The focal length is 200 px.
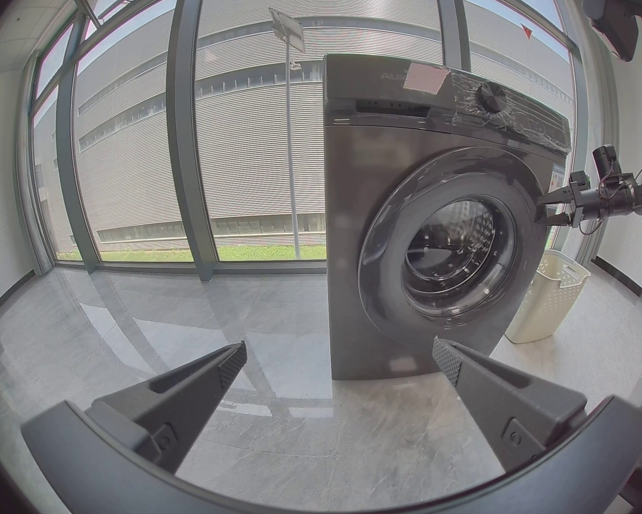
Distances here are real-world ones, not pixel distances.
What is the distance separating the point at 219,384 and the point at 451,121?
1.343 ft

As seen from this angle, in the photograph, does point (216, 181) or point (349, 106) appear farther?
point (216, 181)

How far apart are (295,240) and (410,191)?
950 mm

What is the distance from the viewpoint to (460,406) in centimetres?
45.2

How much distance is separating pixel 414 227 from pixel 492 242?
0.259 m

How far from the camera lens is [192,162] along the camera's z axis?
93.9cm

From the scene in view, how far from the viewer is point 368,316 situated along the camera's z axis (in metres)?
0.415

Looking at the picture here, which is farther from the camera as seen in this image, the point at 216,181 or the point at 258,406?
the point at 216,181

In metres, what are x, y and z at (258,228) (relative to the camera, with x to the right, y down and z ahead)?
(-0.378, -0.169, 1.177)

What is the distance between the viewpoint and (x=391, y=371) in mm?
563

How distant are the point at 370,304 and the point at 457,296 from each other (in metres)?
0.277

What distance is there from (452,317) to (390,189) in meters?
0.385

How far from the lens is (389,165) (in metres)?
0.290

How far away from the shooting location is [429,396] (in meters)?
0.511

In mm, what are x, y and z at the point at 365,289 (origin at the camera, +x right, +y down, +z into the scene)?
(85, 64, 375)

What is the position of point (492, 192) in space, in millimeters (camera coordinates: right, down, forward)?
(336, -124, 294)

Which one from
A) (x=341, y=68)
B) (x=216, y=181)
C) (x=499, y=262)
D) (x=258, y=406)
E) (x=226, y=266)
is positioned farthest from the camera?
(x=226, y=266)

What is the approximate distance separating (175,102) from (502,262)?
4.780ft

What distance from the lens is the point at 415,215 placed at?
1.080 ft

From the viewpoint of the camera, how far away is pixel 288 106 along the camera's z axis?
0.844m

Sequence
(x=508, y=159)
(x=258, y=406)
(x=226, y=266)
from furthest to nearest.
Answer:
(x=226, y=266)
(x=258, y=406)
(x=508, y=159)

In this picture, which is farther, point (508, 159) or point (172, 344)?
point (172, 344)

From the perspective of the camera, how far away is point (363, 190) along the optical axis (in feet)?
1.029
